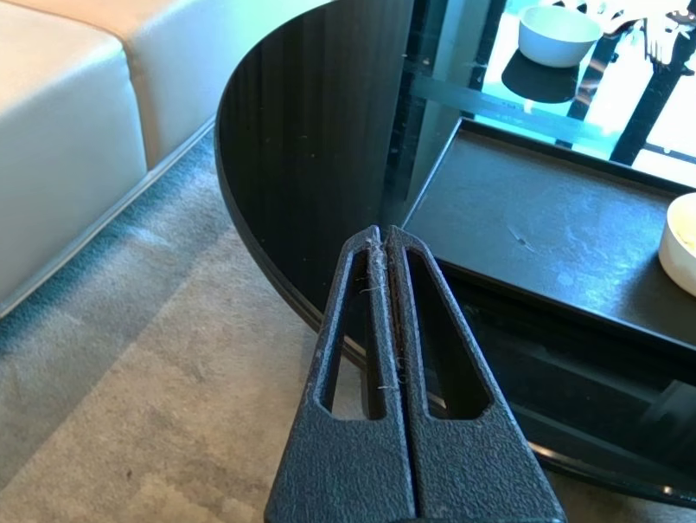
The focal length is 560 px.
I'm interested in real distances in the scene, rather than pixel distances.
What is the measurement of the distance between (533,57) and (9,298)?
2.806ft

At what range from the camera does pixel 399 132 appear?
67.4cm

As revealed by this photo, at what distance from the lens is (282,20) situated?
1360 mm

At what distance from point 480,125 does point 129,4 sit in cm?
64.8

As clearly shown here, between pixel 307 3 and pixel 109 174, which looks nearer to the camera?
pixel 109 174

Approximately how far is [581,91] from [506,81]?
0.105m

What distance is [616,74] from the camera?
0.841 metres

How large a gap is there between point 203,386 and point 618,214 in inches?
25.92

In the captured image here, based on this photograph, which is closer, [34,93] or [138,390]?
[34,93]

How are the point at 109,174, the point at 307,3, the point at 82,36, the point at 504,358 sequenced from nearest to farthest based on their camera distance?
the point at 504,358, the point at 82,36, the point at 109,174, the point at 307,3

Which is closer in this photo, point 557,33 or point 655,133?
point 655,133

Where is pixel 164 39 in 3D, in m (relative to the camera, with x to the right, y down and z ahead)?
(-0.314, -0.378, 0.962)

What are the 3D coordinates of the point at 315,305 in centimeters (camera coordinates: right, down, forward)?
(-2.7, 3.6, 45.7)

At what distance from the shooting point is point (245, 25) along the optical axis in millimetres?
1205

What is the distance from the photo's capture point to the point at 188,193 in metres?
1.236

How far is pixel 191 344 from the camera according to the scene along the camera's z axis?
38.01 inches

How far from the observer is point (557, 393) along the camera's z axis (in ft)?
1.431

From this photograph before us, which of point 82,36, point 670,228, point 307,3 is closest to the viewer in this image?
point 670,228

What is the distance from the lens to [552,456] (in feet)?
1.306

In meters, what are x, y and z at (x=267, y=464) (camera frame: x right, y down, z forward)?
(-0.121, 0.304, 0.827)

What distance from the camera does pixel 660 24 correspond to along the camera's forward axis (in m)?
0.978

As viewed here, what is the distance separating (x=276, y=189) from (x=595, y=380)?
34.1cm

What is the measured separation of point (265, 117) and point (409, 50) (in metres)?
0.280
